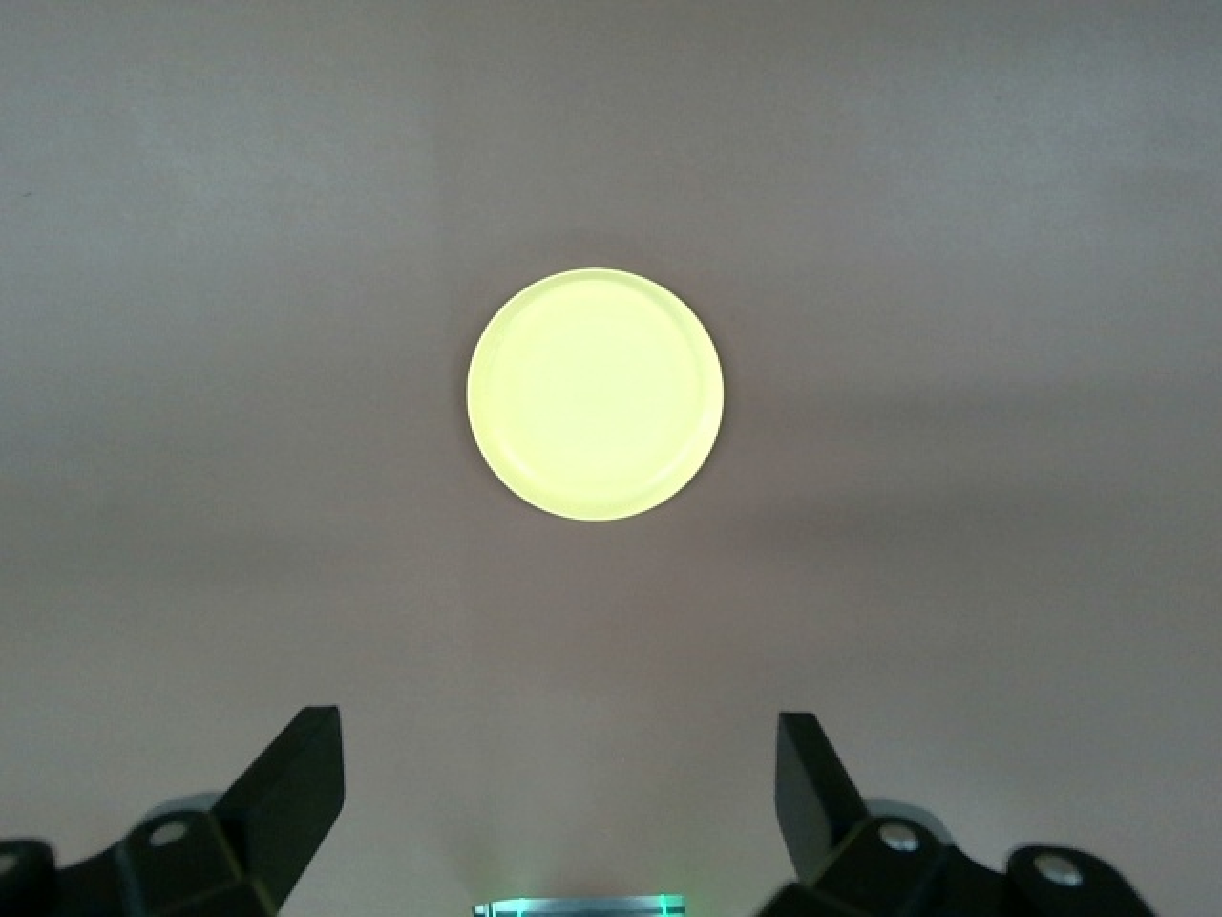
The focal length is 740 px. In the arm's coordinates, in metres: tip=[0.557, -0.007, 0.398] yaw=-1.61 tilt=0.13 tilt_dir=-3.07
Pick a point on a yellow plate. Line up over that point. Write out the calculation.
Yellow plate: pixel (596, 396)
Going straight down, the gripper lands at: (587, 410)
Offset right in the picture ≈ 0.008 m
Offset up in the picture ≈ 0.010 m
Picture right, in the arm's axes = (cos(yaw), sin(yaw)) = (cos(-1.61), sin(-1.61)) = (-0.039, -0.999)
Picture up, in the arm's axes = (-sin(yaw), cos(yaw)) = (0.999, -0.039)
Move = offset right * picture right + offset up * picture up = 0.008 * (-0.039, -0.999) + 0.010 * (0.999, -0.039) = (0.010, -0.008) m
New position = tip + move = (0.557, -0.007) + (0.010, -0.008) = (0.567, -0.015) m
Length of the move = sqrt(0.010^2 + (-0.008)^2) = 0.013 m
Lined up before moving (within 0.02 m)? 0.013 < 0.02, so yes
